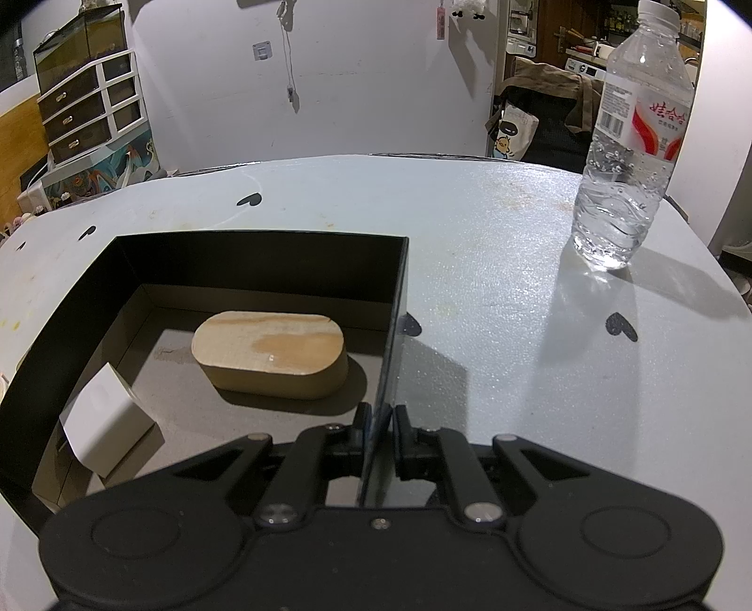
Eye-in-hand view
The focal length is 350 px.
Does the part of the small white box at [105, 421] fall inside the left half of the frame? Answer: yes
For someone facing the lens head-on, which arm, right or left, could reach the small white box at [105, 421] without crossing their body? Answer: right
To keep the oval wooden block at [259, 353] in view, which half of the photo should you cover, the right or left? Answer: right
